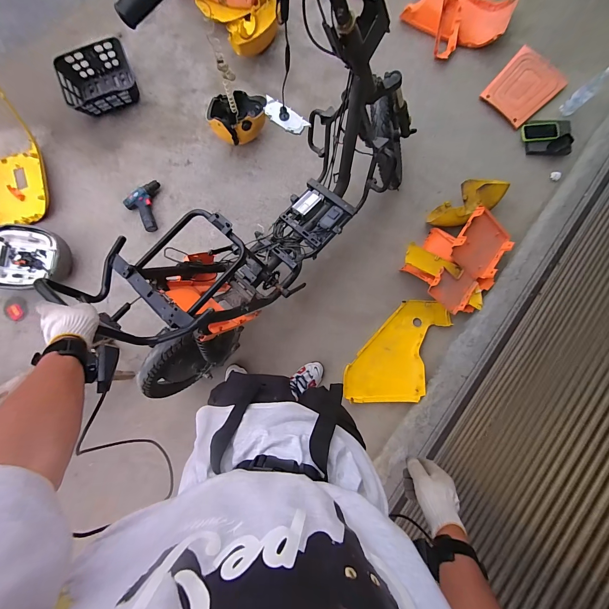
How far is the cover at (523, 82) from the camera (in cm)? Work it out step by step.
Endpoints: (548, 61), (501, 114)
True span ≈ 33.0 cm
Span in the image = √((548 − 501)² + (114 − 61)²) = 71 px
Focal length ≈ 290 px
Distance = focal length × true span / span in the image = 290 × 33.0 / 71 = 134.8 cm
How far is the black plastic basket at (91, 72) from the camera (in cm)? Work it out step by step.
Endpoints: (62, 91), (131, 67)
True span ≈ 34.1 cm
Span in the image = √((131 − 62)² + (91 − 67)²) = 73 px
Distance = focal length × true span / span in the image = 290 × 34.1 / 73 = 135.5 cm
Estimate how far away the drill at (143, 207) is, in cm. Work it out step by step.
Endpoints: (152, 180), (152, 232)
True span ≈ 23.8 cm
Span in the image = 232 − 180 = 52 px
Distance = focal length × true span / span in the image = 290 × 23.8 / 52 = 132.7 cm
